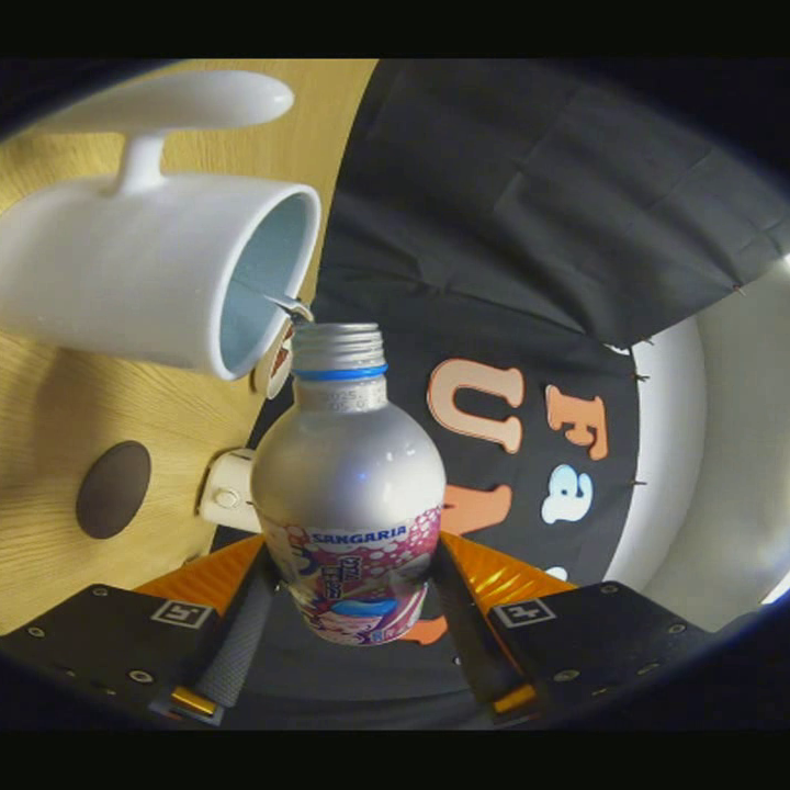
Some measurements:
From this photo, how wide is the bottle, in inches?

~2.4 inches.

Estimate the camera's range to the dark round coaster. (Unit: inches)

~7.9 inches.

Measure how far the dark round coaster at (119, 475) and the bottle at (348, 464) are from each other. (Unit: inches)

~7.3 inches.

